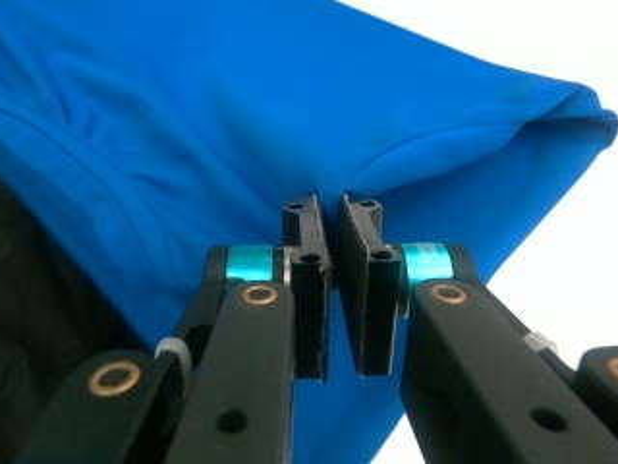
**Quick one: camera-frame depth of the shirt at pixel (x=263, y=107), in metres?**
0.162 m or so.

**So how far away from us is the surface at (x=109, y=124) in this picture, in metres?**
I'd say 0.172 m.

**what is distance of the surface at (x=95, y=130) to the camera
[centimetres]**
The surface at (x=95, y=130) sits about 17.2 cm away.

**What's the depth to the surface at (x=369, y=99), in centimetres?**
16.4 cm from the camera.

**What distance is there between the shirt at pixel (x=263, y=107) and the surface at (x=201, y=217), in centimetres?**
Around 4.9 cm.

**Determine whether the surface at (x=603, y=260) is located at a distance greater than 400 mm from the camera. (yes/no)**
No

